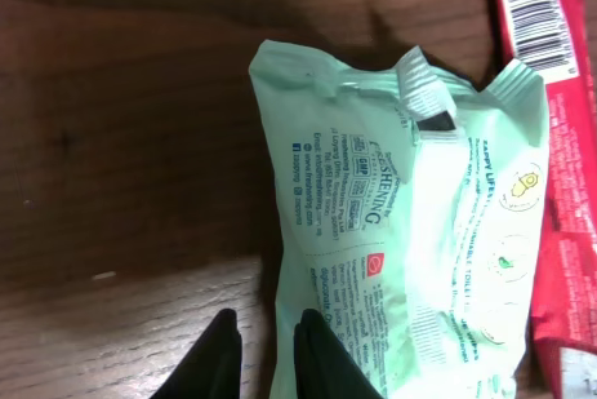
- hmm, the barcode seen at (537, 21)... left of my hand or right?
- Right.
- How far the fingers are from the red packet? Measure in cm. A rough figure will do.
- Around 10 centimeters to the red packet.
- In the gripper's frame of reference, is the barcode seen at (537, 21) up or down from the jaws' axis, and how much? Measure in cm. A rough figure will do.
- Jog 6 centimeters up.
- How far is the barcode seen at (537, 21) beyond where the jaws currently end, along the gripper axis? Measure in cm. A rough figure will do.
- Something like 5 centimeters.
